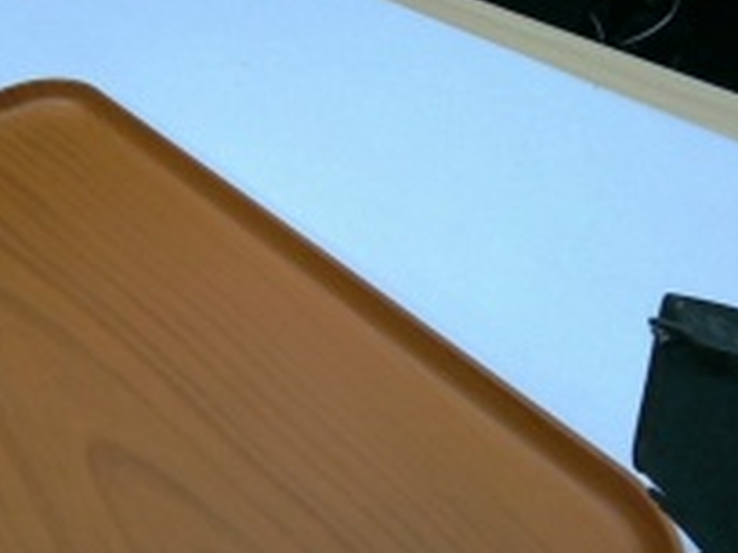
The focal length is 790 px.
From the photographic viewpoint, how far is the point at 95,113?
1.325 feet

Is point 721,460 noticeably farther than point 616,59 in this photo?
No

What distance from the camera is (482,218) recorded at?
371 mm

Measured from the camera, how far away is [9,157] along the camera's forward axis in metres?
0.37

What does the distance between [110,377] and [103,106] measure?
7.41 inches

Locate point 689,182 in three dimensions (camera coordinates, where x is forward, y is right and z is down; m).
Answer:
(0.409, 0.149, -0.045)

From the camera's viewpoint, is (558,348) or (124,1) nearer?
(558,348)

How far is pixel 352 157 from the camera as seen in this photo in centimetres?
40.0

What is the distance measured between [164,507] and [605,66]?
0.43 m

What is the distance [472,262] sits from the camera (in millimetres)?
347

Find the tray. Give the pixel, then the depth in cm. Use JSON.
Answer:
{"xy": [52, 374], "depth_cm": 26.9}

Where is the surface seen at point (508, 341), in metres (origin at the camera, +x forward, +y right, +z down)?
(0.313, 0.051, 0.024)

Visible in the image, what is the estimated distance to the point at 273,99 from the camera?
0.44m

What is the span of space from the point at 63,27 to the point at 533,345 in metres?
0.37

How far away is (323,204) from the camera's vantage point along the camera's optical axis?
36.8 centimetres

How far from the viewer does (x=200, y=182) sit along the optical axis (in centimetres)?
35.9

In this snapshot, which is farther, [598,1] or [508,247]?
[598,1]

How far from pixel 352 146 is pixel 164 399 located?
0.19 metres
